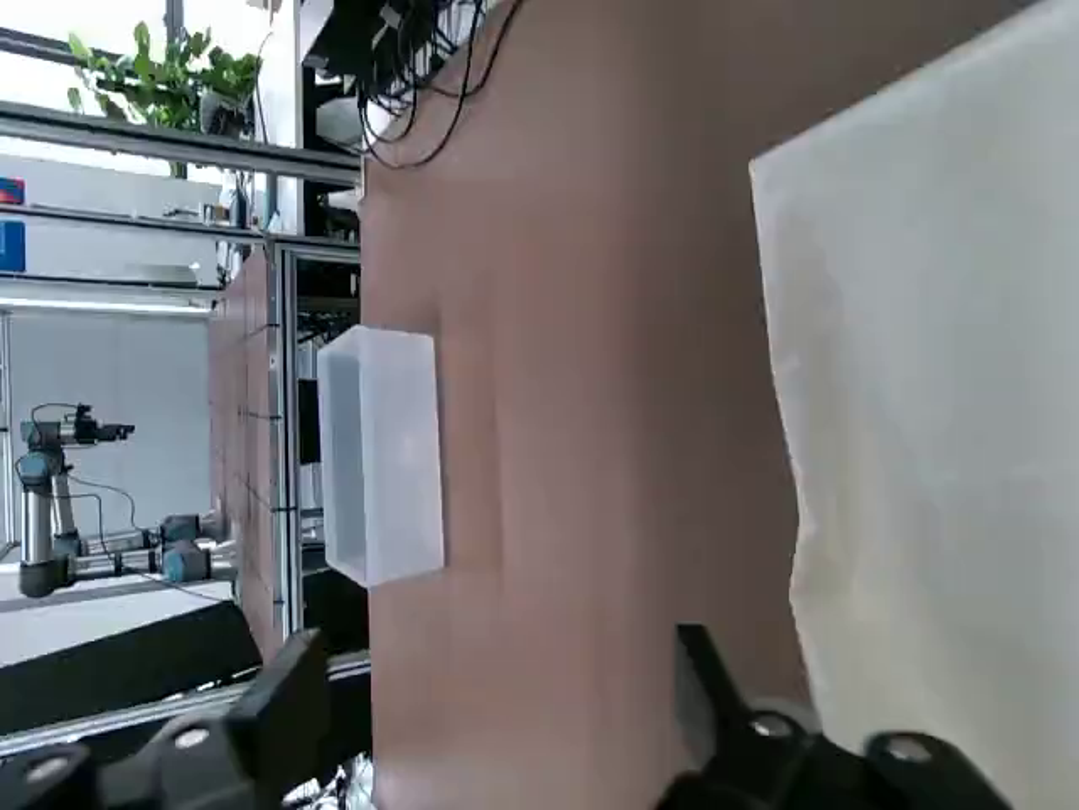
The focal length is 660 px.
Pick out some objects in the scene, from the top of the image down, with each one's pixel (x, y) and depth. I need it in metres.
1. white cloth: [919, 245]; 0.305 m
2. translucent plastic bin: [380, 448]; 0.788 m

